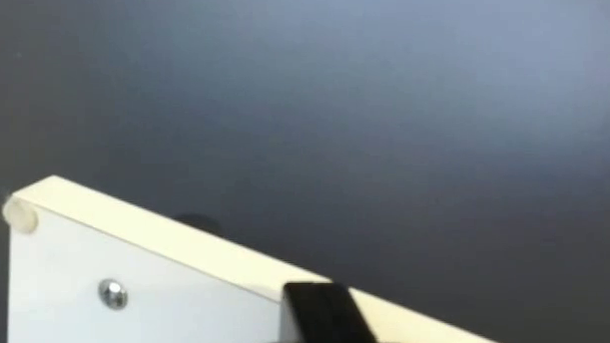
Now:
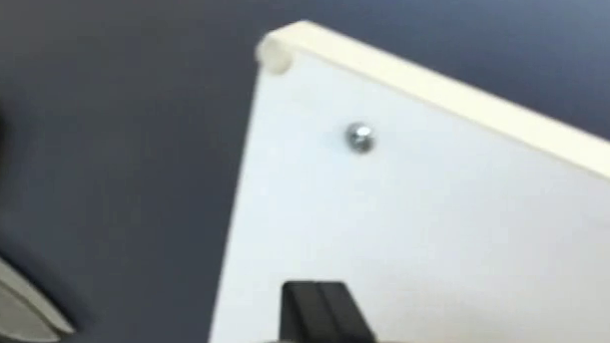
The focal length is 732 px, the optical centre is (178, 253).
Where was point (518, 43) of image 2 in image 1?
[275, 175]
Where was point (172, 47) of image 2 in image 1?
out of view
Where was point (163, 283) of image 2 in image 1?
out of view
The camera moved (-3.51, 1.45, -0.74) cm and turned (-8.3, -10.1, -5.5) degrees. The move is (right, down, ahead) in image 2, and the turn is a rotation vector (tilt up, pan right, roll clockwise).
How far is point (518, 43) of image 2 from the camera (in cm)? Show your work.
In image 1: (275, 175)
Lens distortion: small
With the camera's turn undone = (275, 175) rotated by (8.3, 10.1, 5.5) degrees = (428, 76)
Parallax in x = 428 - 518 = -90 px
Pixels from centre = 428 - 178 = 250 px
Depth = (focal length * move right - pixels from centre * move ahead) / parallax = (732 * (-3.51) - 250 * (-0.74)) / (-90) = (-2569.32 - (-185)) / (-90) = -2384.32 / (-90) = 26.5 cm
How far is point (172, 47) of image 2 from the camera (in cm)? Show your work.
In image 1: out of view, so can't triangulate
Depth by eye ≈ 36.0 cm
